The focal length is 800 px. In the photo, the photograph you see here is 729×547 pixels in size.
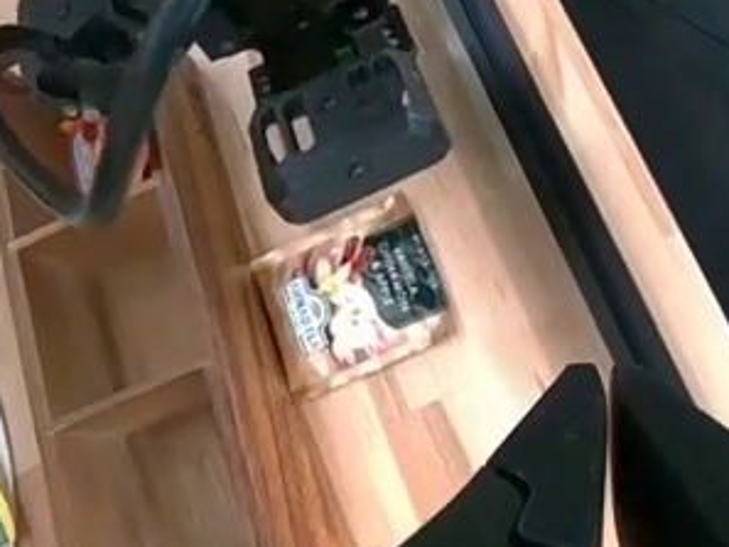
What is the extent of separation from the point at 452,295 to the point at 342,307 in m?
0.05

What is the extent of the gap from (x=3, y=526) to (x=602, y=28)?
575mm

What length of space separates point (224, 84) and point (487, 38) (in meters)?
0.13

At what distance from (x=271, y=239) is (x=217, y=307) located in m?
0.06

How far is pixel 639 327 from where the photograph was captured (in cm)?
29.2

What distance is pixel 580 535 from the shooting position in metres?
0.06

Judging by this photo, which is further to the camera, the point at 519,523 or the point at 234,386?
the point at 234,386

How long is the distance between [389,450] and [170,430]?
0.306ft

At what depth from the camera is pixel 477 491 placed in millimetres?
69

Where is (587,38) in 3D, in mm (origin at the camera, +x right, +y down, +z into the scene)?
(200, -213, 688)

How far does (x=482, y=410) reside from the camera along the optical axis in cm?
31.2

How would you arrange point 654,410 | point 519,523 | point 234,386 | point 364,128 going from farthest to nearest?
point 234,386 → point 364,128 → point 654,410 → point 519,523

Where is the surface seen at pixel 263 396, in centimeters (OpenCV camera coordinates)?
(-3.7, 4.8, 32.7)

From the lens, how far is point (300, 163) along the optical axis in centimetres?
23.9

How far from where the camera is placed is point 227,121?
39.1 cm

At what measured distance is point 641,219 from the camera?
303 mm

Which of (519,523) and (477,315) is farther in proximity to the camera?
(477,315)

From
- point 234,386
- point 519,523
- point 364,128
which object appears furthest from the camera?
point 234,386

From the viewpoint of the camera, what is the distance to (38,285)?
358mm

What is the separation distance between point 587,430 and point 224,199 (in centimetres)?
30.6

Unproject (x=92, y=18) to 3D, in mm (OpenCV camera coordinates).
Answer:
(-79, -76, 258)

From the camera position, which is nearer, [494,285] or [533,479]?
[533,479]

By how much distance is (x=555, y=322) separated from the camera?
0.31 meters
